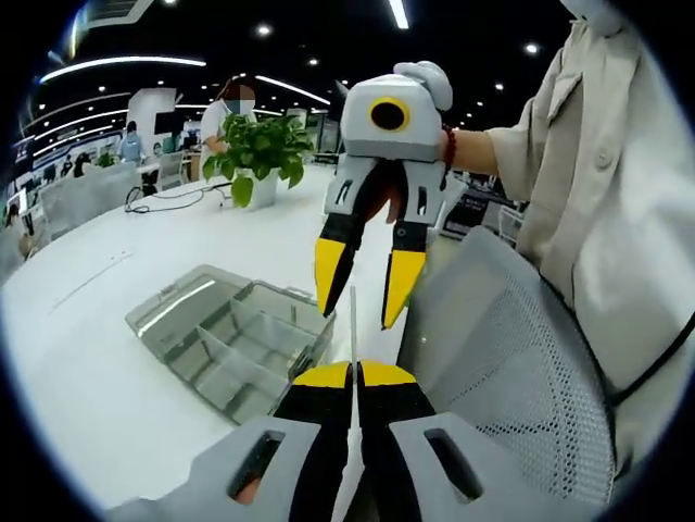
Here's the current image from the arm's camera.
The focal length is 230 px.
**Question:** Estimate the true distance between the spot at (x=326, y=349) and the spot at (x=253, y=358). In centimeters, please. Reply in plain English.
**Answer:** Approximately 8.6 centimeters.

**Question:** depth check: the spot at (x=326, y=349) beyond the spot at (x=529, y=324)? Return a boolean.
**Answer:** true

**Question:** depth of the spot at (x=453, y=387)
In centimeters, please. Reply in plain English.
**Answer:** That's 18.0 centimeters.

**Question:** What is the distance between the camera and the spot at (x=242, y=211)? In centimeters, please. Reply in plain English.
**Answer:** 63.4 centimeters or so.

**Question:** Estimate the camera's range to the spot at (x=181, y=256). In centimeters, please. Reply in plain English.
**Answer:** About 37.0 centimeters from the camera.

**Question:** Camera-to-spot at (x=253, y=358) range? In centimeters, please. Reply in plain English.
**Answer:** That's 22.1 centimeters.

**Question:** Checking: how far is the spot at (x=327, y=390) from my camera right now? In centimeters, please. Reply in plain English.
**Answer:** Approximately 7.9 centimeters.

